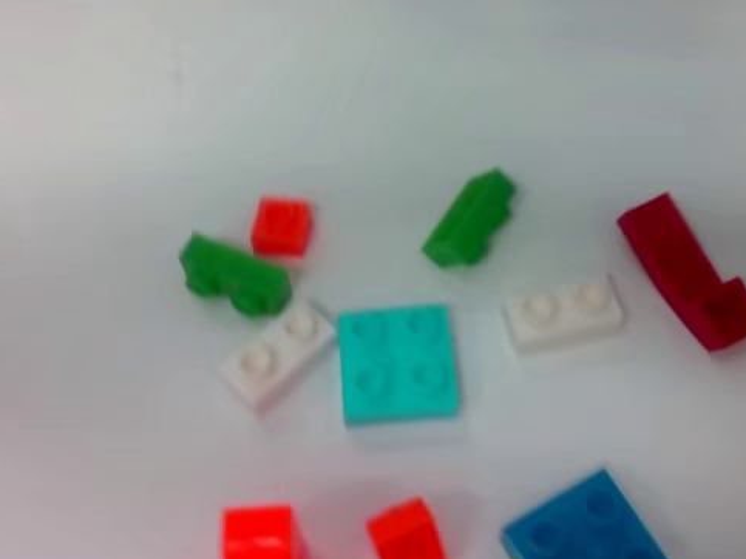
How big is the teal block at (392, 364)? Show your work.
True size: about 3.1 cm
Endpoints: (341, 369), (454, 360)
Size in pixels = sqrt((454 - 341)^2 + (369 - 360)^2) = 113 px
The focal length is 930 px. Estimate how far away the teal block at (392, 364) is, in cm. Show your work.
Depth = focal length * true size / size in pixels = 930 * 3.1 / 113 = 25.5 cm
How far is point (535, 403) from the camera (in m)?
0.260
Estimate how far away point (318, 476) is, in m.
0.250
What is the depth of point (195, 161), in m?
0.311
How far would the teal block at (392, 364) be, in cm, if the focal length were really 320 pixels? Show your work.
Depth = focal length * true size / size in pixels = 320 * 3.1 / 113 = 8.8 cm
